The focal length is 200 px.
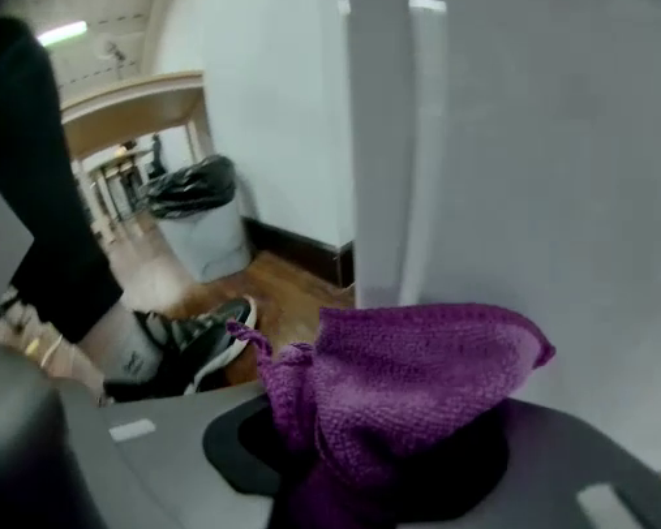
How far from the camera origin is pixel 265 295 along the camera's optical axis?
0.446 m

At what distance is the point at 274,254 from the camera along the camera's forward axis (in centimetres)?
56.4

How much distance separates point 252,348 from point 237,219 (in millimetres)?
306

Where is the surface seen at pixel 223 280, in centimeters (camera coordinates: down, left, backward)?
(4.0, 28.8, -50.4)

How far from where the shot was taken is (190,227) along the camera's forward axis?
39.9cm

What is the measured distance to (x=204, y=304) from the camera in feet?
1.453

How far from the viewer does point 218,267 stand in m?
0.486

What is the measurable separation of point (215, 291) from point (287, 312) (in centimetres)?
22.2

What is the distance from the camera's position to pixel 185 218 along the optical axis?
38.2 cm

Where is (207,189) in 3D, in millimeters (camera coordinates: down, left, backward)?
(-158, 259, -377)

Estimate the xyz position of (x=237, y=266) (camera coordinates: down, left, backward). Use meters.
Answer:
(0.003, 0.248, -0.512)

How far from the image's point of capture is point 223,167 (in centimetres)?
39.5

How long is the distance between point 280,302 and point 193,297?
25.7 cm

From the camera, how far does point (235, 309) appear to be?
0.365 metres

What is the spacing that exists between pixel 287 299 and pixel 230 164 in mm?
334

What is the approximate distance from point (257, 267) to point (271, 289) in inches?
4.39

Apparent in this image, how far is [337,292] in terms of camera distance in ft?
1.365
